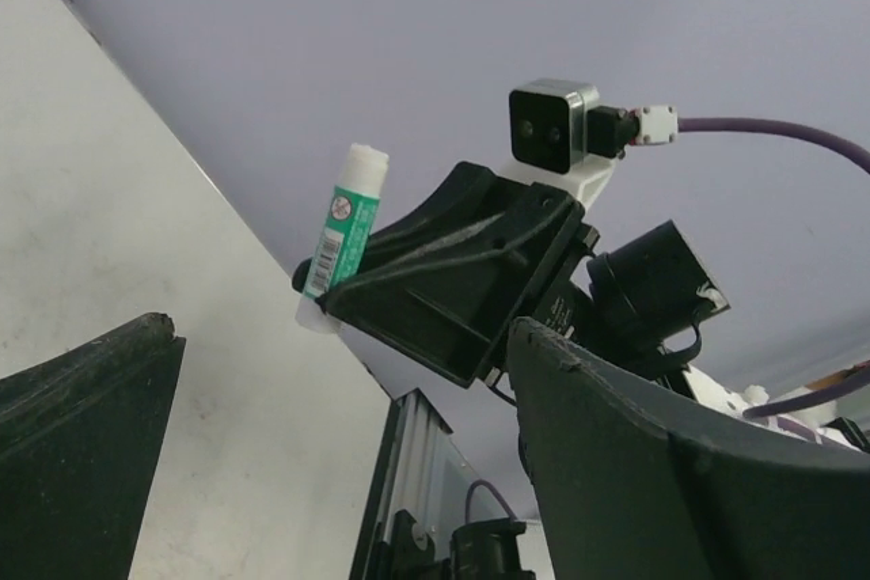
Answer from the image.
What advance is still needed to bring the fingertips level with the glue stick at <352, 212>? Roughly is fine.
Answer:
I'd say 3 inches.
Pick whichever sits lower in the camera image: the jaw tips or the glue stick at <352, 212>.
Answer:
In the camera image, the jaw tips appear lower than the glue stick at <352, 212>.
